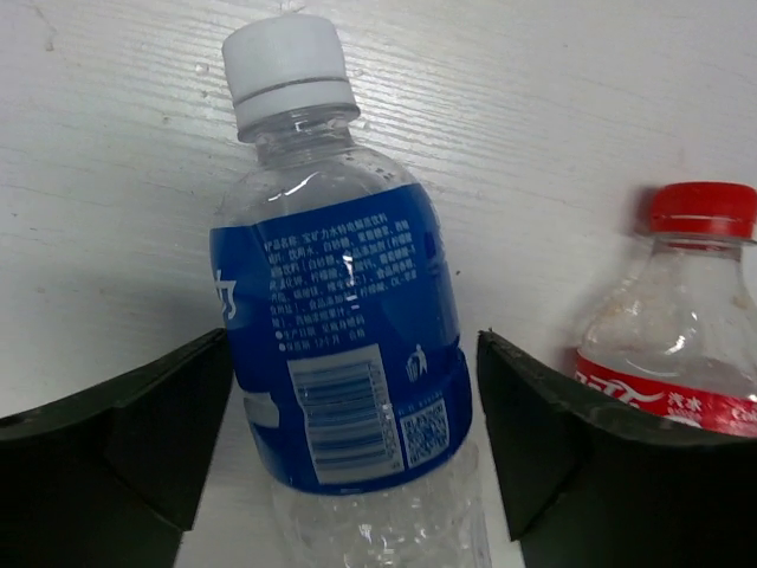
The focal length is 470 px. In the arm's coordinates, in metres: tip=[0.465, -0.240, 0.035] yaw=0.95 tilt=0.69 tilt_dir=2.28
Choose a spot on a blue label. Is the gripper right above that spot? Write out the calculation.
Blue label: pixel (335, 292)
Going straight down, the gripper lands at: (352, 340)
Gap right in the picture ≈ -0.011 m
Gap up in the picture ≈ 0.027 m
Picture right, in the arm's axes = (cos(yaw), sin(yaw)) = (cos(0.95), sin(0.95)) = (0.582, 0.813)
Picture up, in the arm's axes = (-sin(yaw), cos(yaw)) = (-0.813, 0.582)
Move = gap right × picture right + gap up × picture up = -0.011 × (0.582, 0.813) + 0.027 × (-0.813, 0.582) = (-0.028, 0.007) m
Goal = tip + move = (0.465, -0.240) + (-0.028, 0.007) = (0.437, -0.233) m
Length of the move = √((-0.028)² + 0.007²) = 0.029 m
Lined up (within 0.02 m)? 0.029 ≥ 0.02, so no
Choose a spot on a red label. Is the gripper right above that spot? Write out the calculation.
Red label: pixel (700, 408)
Going straight down, the gripper lands at: (352, 340)
Gap right in the picture ≈ 0.097 m
Gap up in the picture ≈ -0.015 m
Picture right, in the arm's axes = (cos(yaw), sin(yaw)) = (cos(0.95), sin(0.95)) = (0.582, 0.813)
Picture up, in the arm's axes = (-sin(yaw), cos(yaw)) = (-0.813, 0.582)
Move = gap right × picture right + gap up × picture up = 0.097 × (0.582, 0.813) + (-0.015) × (-0.813, 0.582) = (0.069, 0.070) m
Goal = tip + move = (0.465, -0.240) + (0.069, 0.070) = (0.534, -0.170) m
Length of the move = √(0.069² + 0.070²) = 0.098 m
Lined up (within 0.02 m)? 0.098 ≥ 0.02, so no
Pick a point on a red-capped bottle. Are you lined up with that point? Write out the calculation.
Red-capped bottle: pixel (668, 346)
Going straight down, the gripper lands at: (352, 340)
Gap right in the picture ≈ 0.096 m
Gap up in the picture ≈ 0.000 m
Picture right, in the arm's axes = (cos(yaw), sin(yaw)) = (cos(0.95), sin(0.95)) = (0.582, 0.813)
Picture up, in the arm's axes = (-sin(yaw), cos(yaw)) = (-0.813, 0.582)
Move = gap right × picture right + gap up × picture up = 0.096 × (0.582, 0.813) + 0.000 × (-0.813, 0.582) = (0.056, 0.078) m
Goal = tip + move = (0.465, -0.240) + (0.056, 0.078) = (0.521, -0.162) m
Length of the move = √(0.056² + 0.078²) = 0.096 m
Lined up (within 0.02 m)? 0.096 ≥ 0.02, so no
